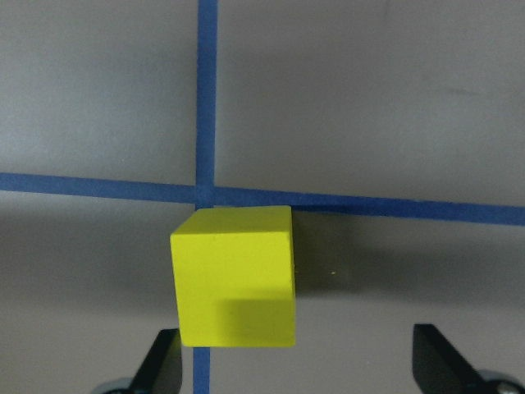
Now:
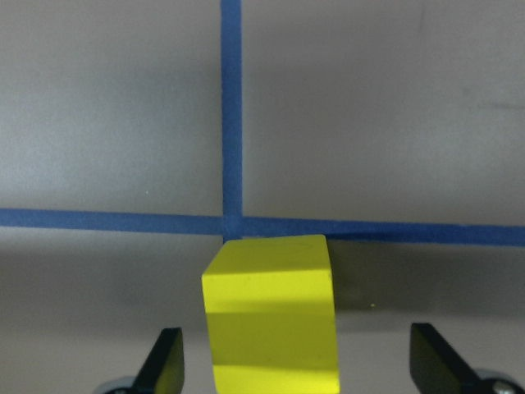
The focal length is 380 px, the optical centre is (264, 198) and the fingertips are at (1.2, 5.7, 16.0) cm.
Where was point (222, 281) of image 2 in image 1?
[189, 240]
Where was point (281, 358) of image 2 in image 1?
[241, 312]
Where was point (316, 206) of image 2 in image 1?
[283, 179]
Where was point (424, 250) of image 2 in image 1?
[381, 223]
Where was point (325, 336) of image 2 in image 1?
[282, 295]
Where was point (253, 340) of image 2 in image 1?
[216, 295]
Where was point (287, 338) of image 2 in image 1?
[247, 294]
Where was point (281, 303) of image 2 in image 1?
[243, 261]
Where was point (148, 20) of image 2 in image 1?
out of view
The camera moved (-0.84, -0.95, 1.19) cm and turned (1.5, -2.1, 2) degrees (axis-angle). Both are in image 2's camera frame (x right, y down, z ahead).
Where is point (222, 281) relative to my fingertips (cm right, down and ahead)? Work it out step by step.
Match in image 1: (189, 240)
Lens distortion: small
Corrected for the turn = (189, 240) rotated by (-1.5, 2.1, -2) degrees = (205, 252)
Disparity in y = 252 - 281 = -29 px
Pixels from centre = 252 - 198 = 54 px
Depth = (focal length · move down - pixels from centre · move ahead) / disparity = (380 · (-0.95) - 54 · 1.19) / (-29) = (-361 - 64.26) / (-29) = -425.26 / (-29) = 14.7 cm
Right of the camera = (x - centre x) · depth / focal length = (222 - 264) · 14.7 / 380 = -1.6 cm
Down from the camera = (y - centre y) · depth / focal length = (281 - 198) · 14.7 / 380 = 3.2 cm
Offset = (right, down, depth) - fingertips = (-1.6, 3.2, 14.7) - (1.2, 5.7, 16.0) = (-2.8, -2.5, -1.3) cm
If I closed now, would that point be between the fingertips? no
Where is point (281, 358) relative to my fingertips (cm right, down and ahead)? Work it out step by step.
Match in image 1: (241, 312)
Lens distortion: small
Corrected for the turn = (241, 312) rotated by (-1.5, 2.1, -2) degrees = (259, 323)
Disparity in y = 323 - 358 = -35 px
Pixels from centre = 323 - 198 = 125 px
Depth = (focal length · move down - pixels from centre · move ahead) / disparity = (380 · (-0.95) - 125 · 1.19) / (-35) = (-361 - 148.75) / (-35) = -509.75 / (-35) = 14.6 cm
Right of the camera = (x - centre x) · depth / focal length = (281 - 264) · 14.6 / 380 = 0.7 cm
Down from the camera = (y - centre y) · depth / focal length = (358 - 198) · 14.6 / 380 = 6.1 cm
Offset = (right, down, depth) - fingertips = (0.7, 6.1, 14.6) - (1.2, 5.7, 16.0) = (-0.5, 0.4, -1.4) cm
If I closed now, would that point be between the fingertips? yes
